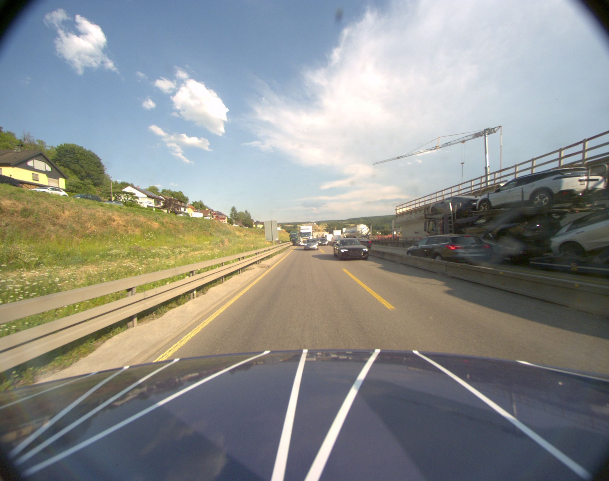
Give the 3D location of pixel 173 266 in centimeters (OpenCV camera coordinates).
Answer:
(-671, 118, 1081)

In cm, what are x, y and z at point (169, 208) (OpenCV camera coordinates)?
(-4968, -1263, 7826)

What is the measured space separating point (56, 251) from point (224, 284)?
40.2 ft

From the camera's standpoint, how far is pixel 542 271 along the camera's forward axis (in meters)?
8.37

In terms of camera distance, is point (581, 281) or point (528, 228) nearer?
point (581, 281)

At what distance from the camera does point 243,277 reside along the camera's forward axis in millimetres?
9322

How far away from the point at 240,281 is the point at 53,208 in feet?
76.6

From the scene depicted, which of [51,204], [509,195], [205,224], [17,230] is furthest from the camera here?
[205,224]

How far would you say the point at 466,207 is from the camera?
11.7 meters

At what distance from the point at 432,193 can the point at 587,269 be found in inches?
858

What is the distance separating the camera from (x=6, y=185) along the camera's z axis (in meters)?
19.9

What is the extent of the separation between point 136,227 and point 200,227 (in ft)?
62.9

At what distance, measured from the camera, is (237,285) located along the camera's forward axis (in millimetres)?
7666

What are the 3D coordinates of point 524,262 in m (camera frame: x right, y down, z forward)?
(9.70, 0.85, 9.46)

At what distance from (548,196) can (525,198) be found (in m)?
0.86

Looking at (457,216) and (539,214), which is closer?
(539,214)

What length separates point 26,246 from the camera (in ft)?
37.6

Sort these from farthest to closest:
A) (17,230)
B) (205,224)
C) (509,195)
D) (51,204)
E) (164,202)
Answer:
(164,202), (205,224), (51,204), (17,230), (509,195)

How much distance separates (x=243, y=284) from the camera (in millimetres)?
7808

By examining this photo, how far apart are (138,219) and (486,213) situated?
3706 centimetres

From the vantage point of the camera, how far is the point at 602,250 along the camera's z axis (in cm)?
655

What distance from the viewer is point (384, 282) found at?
7602 mm

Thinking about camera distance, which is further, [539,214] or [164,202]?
[164,202]
